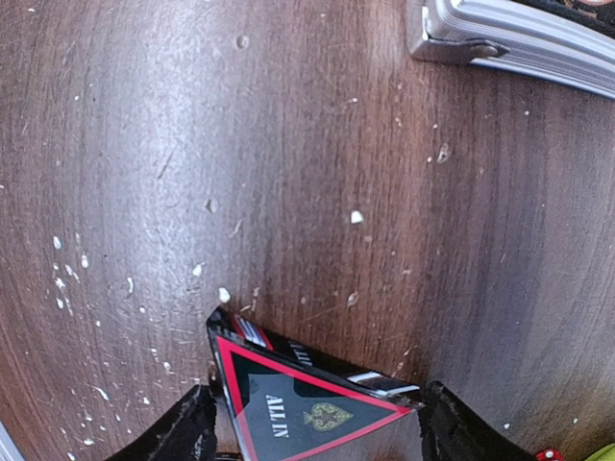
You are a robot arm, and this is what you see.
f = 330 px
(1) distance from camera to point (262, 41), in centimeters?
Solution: I'd say 7.2 cm.
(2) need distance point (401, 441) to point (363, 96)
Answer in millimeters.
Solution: Around 116 mm.
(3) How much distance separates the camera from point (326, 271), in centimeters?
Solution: Roughly 8.5 cm.
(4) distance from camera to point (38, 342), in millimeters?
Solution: Looks like 95 mm.
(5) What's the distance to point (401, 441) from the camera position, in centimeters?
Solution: The depth is 10.0 cm.
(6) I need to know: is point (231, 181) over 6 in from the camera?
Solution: no
